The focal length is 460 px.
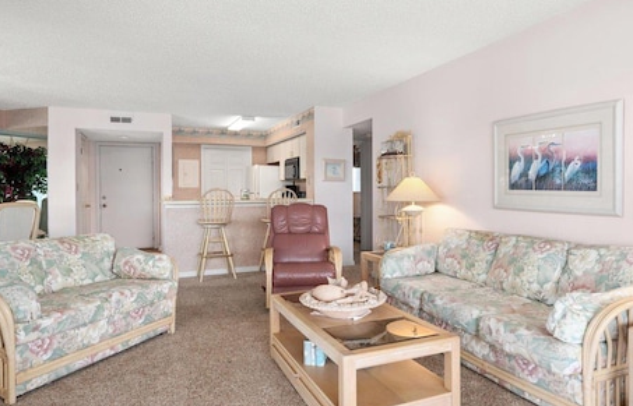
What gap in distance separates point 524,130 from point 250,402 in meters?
2.68

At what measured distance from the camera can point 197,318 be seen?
13.4 ft

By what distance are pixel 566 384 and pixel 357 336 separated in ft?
3.23

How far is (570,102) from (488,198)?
3.39 ft

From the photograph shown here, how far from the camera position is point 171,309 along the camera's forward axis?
3.64 metres

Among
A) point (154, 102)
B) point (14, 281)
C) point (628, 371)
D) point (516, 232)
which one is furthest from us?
point (154, 102)

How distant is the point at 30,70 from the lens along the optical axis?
4.79m

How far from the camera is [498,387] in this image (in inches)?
94.7

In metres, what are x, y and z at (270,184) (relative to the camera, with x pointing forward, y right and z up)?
(8.55, -0.83, 0.32)

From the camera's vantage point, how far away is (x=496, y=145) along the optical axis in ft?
12.0

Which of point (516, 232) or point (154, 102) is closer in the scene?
point (516, 232)

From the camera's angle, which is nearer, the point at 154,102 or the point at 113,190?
the point at 154,102

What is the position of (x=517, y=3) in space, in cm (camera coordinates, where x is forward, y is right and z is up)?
(295, 131, 129)

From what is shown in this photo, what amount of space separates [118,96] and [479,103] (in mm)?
4380

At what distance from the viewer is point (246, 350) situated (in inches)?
125

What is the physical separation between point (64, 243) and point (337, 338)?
255cm

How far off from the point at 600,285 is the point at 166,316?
3.03 metres

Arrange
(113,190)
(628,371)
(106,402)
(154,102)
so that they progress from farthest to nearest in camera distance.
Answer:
(113,190)
(154,102)
(106,402)
(628,371)

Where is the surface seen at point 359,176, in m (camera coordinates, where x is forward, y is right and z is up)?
(8.57, 0.83, 0.49)

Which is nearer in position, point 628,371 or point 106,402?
point 628,371

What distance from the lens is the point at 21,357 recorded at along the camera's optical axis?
2.50m

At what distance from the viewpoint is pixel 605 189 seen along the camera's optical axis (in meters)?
2.76

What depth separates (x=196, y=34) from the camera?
3.68 metres
